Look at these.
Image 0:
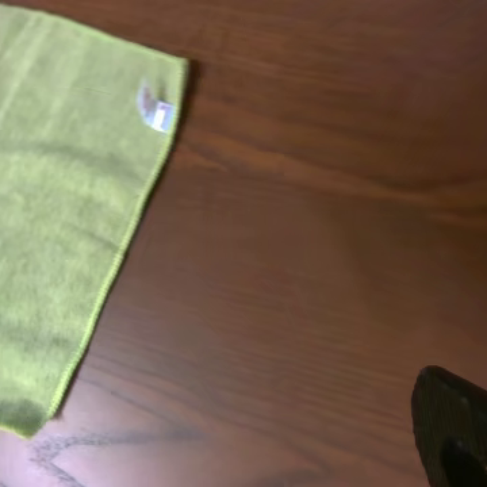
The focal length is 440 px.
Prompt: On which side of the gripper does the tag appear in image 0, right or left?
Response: left

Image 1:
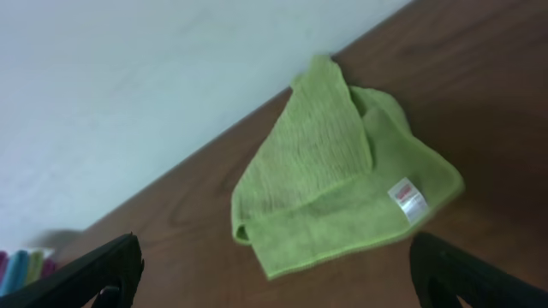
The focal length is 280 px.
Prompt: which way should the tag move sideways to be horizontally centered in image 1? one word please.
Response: left

